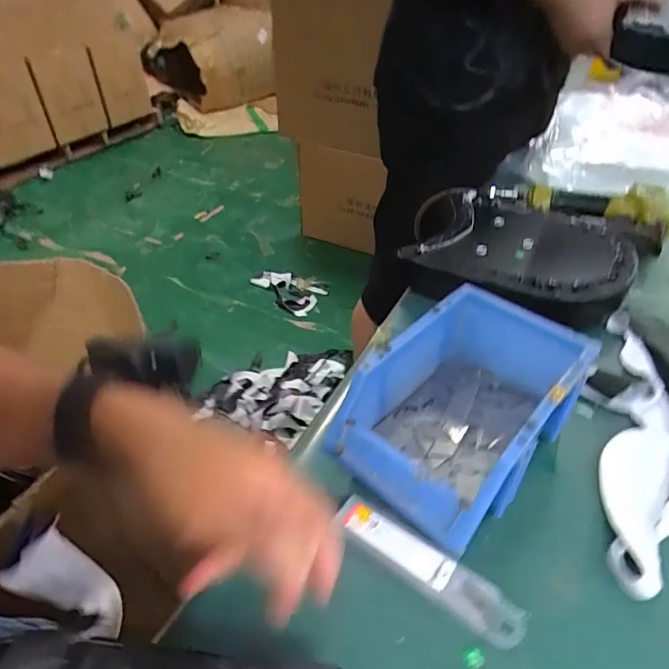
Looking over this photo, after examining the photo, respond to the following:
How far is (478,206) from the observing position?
59.6cm

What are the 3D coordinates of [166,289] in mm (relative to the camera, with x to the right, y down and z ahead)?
(-616, -167, 1827)

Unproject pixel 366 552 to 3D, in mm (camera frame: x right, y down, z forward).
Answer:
(21, 140, 320)

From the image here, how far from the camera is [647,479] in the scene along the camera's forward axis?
359mm

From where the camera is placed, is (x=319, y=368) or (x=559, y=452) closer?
(x=559, y=452)

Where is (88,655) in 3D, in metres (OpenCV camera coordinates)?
(-0.119, 0.155, 0.241)

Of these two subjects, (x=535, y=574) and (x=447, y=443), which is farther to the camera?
(x=447, y=443)

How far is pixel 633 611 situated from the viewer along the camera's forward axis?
29.8 cm

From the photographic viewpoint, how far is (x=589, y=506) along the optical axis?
1.162 feet

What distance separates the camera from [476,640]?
0.950 ft

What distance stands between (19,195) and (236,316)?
148.3cm

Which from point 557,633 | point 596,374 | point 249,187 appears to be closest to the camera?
point 557,633

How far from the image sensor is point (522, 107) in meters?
0.745

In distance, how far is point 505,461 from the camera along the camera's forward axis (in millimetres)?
297

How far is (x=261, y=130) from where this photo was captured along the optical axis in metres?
2.630

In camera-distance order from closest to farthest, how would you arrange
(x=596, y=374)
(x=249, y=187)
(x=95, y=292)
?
1. (x=596, y=374)
2. (x=95, y=292)
3. (x=249, y=187)

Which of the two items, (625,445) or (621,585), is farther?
(625,445)

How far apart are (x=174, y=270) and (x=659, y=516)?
5.877ft

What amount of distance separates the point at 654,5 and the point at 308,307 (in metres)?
1.197

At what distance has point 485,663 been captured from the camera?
0.924 ft

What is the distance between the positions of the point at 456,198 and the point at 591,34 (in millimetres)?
220

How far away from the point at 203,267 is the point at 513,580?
5.699 ft

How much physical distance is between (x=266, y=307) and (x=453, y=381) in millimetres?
1291
